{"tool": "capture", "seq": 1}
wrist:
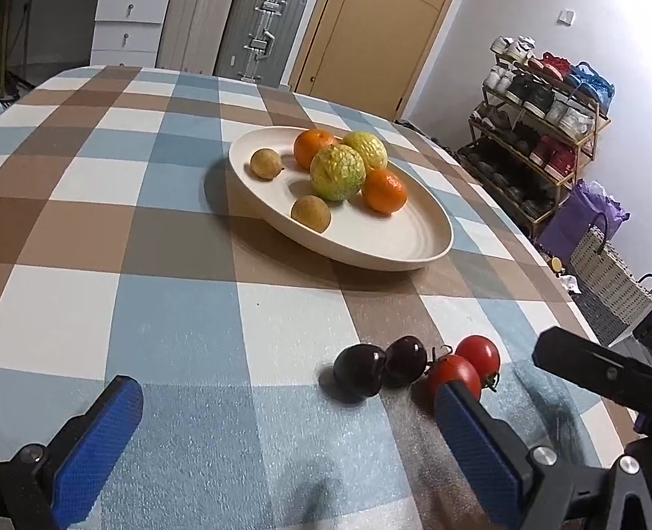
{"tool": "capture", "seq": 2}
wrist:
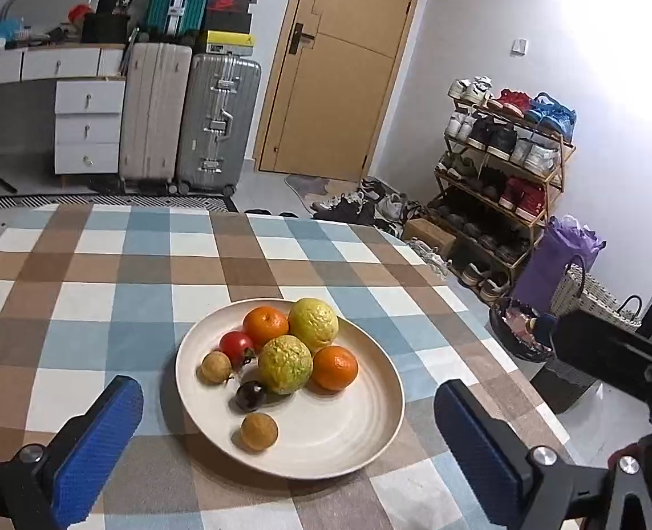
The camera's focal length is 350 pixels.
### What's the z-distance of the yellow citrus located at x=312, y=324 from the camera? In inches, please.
12.7

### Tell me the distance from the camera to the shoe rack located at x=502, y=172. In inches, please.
63.9

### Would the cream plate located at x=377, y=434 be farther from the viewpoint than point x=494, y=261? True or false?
false

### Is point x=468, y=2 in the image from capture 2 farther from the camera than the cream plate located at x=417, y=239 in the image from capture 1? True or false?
true

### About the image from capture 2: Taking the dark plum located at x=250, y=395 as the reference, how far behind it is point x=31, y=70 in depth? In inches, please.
28.2

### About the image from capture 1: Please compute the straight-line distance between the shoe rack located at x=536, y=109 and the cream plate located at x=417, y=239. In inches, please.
60.8

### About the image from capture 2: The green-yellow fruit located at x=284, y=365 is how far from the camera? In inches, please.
10.5

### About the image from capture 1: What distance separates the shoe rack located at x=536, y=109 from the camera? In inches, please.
51.9

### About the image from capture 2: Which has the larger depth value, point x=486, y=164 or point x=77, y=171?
point x=486, y=164

